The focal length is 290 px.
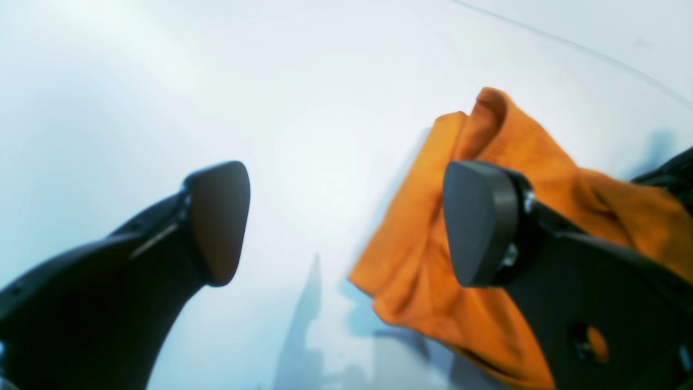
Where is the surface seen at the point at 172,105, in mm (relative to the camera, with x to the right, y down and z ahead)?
(-160, -82, 260)

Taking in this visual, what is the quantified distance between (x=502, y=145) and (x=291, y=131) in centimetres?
16.7

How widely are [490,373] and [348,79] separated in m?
0.251

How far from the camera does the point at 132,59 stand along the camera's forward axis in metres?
0.271

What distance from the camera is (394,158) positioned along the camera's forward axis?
0.240 metres

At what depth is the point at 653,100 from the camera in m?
0.242

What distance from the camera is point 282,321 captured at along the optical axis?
21.5 cm

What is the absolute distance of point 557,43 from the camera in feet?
0.831

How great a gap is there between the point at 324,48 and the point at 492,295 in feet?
0.789

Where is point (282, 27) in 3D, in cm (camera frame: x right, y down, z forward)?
(-6.3, -15.6, 26.7)

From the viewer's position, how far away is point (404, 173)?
0.238m

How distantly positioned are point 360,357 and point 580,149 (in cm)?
23.5

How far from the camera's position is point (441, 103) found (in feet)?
0.808

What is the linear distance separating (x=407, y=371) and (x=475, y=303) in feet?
0.228

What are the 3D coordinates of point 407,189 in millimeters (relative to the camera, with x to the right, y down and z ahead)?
(42, -6, 227)

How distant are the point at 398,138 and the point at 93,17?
322 mm

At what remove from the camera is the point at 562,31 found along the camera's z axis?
0.257 m

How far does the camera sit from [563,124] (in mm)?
238
